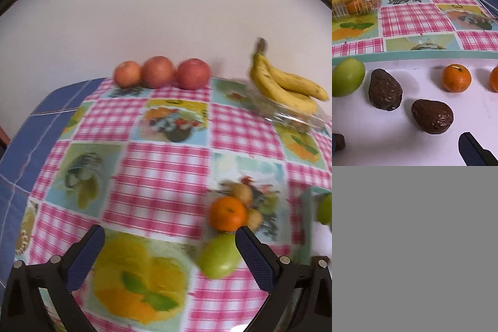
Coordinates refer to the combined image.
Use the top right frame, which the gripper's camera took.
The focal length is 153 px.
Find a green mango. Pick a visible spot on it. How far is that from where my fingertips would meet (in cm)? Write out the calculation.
Where the fingertips would meet: at (396, 132), depth ≈ 12.9 cm
Green mango: at (346, 77), depth ≈ 16.4 cm
Forward = object depth - fingertip depth = 16.4 - 12.9 = 3.5 cm
Right of the fingertips ≈ -5.6 cm
Down from the fingertips ≈ -5.0 cm
Distance = sqrt(forward^2 + right^2 + down^2) = sqrt(3.5^2 + (-5.6)^2 + (-5.0)^2) = 8.3 cm
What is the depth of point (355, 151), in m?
0.154
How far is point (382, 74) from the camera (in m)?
0.174
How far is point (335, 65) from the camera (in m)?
0.195
